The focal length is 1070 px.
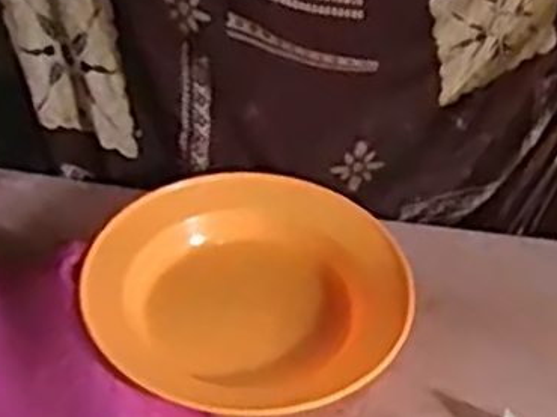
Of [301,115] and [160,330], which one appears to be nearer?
[160,330]

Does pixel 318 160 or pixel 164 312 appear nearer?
pixel 164 312

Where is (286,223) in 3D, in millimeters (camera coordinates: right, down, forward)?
(6, 11, 795)

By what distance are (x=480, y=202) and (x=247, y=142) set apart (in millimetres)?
187

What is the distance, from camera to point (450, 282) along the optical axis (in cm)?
78.9

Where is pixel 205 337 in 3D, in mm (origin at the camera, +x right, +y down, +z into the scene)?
(-50, 88, 733)

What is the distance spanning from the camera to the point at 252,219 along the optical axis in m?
0.796

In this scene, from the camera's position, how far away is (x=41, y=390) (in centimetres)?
68.9

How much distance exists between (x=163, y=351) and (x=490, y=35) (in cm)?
31.3

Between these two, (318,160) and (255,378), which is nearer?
(255,378)

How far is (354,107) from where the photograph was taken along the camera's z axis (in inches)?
31.83

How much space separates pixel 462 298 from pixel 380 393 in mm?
111

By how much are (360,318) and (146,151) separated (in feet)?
0.748

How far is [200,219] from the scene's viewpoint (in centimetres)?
79.1

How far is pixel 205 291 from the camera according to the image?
759 mm

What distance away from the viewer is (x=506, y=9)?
72.5 cm

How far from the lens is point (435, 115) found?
2.606ft

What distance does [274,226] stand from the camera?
2.602ft

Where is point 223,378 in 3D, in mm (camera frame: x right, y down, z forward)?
(-36, 112, 710)

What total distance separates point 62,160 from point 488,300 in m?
0.353

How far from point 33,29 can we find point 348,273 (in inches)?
11.43
